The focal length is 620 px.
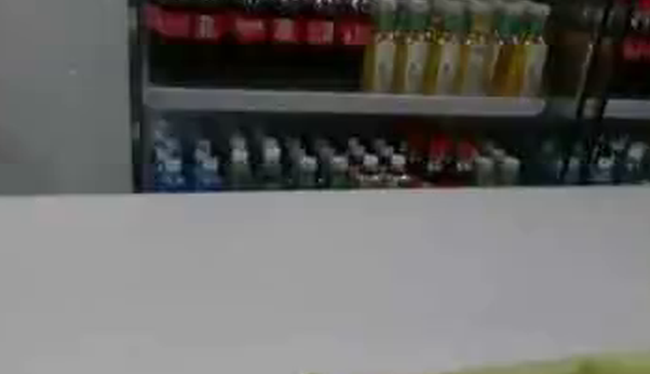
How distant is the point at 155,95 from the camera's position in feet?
4.001

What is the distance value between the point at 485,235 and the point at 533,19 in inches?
40.57

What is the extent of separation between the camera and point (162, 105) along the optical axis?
122.9 centimetres

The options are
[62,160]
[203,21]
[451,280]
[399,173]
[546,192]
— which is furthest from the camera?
[62,160]

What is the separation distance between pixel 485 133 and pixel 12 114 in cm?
127.8

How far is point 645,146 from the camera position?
1693 millimetres

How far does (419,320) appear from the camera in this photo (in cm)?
37.5

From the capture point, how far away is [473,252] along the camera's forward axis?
1.562 feet

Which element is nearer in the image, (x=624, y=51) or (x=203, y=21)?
(x=203, y=21)

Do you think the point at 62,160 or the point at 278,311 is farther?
the point at 62,160

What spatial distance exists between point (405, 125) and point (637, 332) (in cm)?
120.1

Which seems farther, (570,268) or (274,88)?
(274,88)

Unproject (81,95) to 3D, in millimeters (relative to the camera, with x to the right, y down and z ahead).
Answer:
(-680, -252, 1686)

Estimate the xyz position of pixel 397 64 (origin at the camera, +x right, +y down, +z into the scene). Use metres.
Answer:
(0.149, -0.256, 1.344)

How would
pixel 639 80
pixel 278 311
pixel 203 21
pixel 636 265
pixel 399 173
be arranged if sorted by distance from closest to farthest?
pixel 278 311 → pixel 636 265 → pixel 203 21 → pixel 399 173 → pixel 639 80

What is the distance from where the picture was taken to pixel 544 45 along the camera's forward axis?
4.699 ft

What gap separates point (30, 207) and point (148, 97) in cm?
77.9

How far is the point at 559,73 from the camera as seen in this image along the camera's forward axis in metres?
1.431

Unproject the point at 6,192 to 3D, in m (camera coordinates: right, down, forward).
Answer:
(-0.932, 0.015, 1.729)

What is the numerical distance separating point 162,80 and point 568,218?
0.906 metres

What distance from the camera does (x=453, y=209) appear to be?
55.5cm

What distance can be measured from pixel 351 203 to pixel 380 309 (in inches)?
6.79

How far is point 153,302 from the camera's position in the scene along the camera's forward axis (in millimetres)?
362
